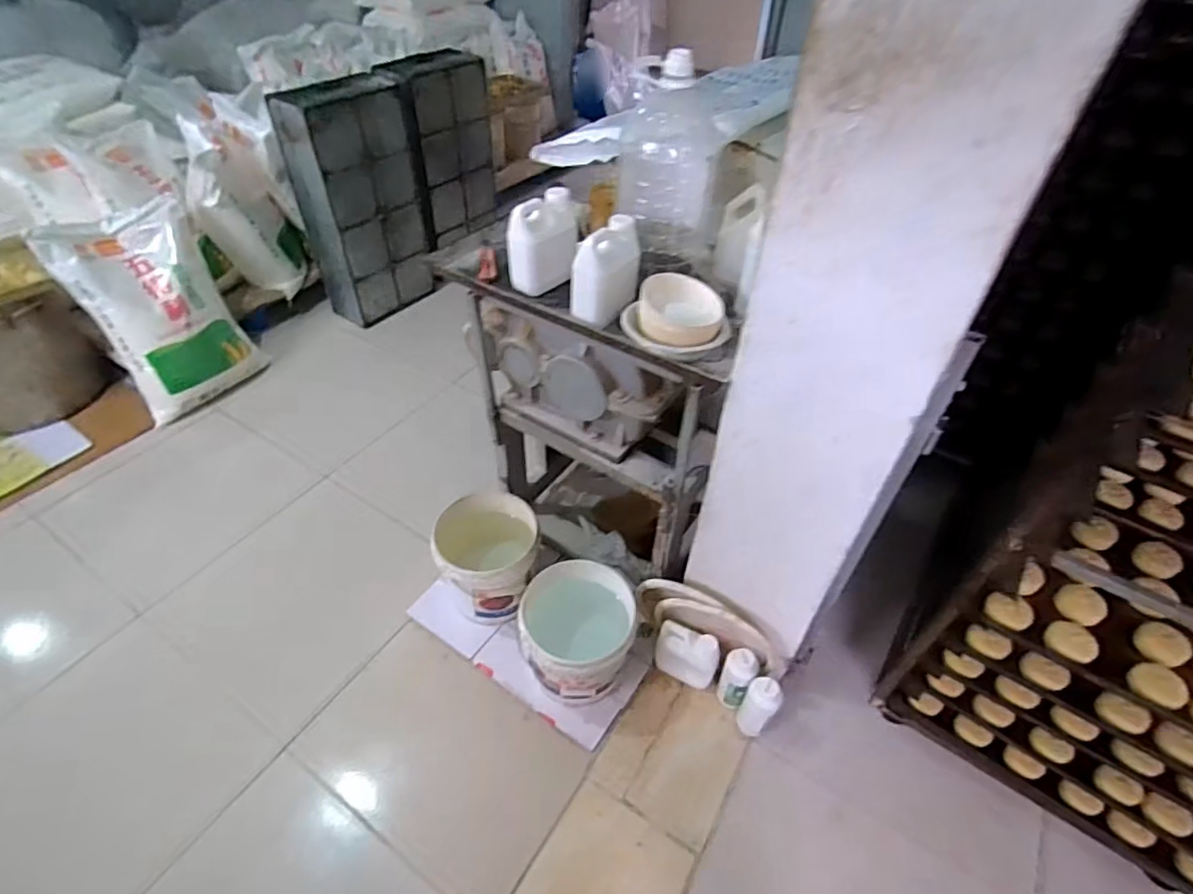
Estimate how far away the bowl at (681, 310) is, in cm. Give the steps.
Endpoints: (637, 310), (726, 310)
Actual size ≈ 15.5 cm
Size in the image = 726 - 637 = 89 px
Focal length ≈ 590 px
Depth = focal length × actual size / size in the image = 590 × 15.5 / 89 = 102.8 cm
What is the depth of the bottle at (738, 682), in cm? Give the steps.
Endpoints: (751, 650), (719, 701)
Actual size ≈ 14.0 cm
Size in the image = √((751 - 719)² + (701 - 650)²) = 60 px
Depth = focal length × actual size / size in the image = 590 × 14.0 / 60 = 137.7 cm
